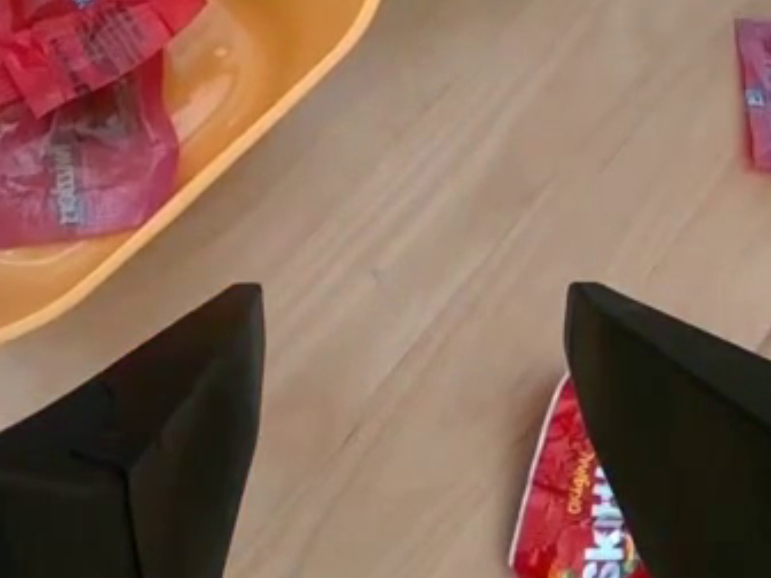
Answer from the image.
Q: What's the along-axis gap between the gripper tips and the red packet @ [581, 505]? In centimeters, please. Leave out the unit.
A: 7.5
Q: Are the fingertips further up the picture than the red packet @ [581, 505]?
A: yes
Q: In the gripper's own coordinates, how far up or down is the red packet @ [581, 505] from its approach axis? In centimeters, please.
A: down by 10.4
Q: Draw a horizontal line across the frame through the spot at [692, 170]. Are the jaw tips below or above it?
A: below
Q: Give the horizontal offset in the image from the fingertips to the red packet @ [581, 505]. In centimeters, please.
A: right by 5.8
